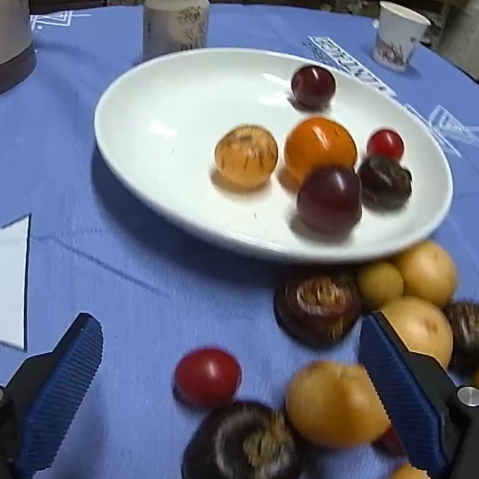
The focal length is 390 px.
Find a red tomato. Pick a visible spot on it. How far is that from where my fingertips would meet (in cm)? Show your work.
Where the fingertips would meet: at (231, 315), depth: about 13.1 cm
Red tomato: at (208, 376), depth: about 14.2 cm
Forward = object depth - fingertip depth = 14.2 - 13.1 = 1.1 cm
Right of the fingertips: about -0.9 cm
Down from the fingertips: about 2.9 cm
Distance = sqrt(forward^2 + right^2 + down^2) = sqrt(1.1^2 + (-0.9)^2 + 2.9^2) = 3.2 cm
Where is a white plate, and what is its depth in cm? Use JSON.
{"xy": [167, 114], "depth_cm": 29.3}
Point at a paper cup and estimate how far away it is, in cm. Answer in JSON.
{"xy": [398, 36], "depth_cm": 44.1}
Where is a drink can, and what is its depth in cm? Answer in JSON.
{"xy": [176, 21], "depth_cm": 31.9}
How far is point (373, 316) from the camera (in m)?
0.109
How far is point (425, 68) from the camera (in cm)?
50.8
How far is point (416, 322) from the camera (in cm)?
15.4
